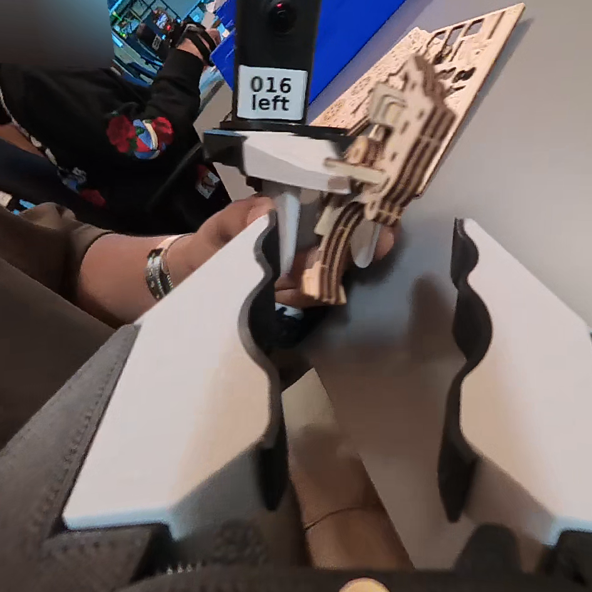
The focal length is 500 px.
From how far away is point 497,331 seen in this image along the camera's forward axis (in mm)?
87

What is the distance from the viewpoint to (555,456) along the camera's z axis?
67 mm

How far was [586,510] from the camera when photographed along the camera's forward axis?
0.060 m

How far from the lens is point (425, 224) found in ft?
0.907

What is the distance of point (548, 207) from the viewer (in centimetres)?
21.2

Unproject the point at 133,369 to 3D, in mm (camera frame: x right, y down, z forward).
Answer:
(-25, 11, 88)

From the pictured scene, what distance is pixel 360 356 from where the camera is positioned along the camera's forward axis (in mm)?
255

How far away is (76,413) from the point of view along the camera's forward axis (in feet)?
0.268

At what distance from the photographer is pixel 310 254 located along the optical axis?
259 mm

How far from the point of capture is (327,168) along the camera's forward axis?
0.157 meters

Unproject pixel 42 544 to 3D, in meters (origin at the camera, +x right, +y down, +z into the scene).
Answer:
(-0.029, 0.029, 0.066)

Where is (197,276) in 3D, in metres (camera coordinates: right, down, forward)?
(-0.019, -0.005, 0.109)
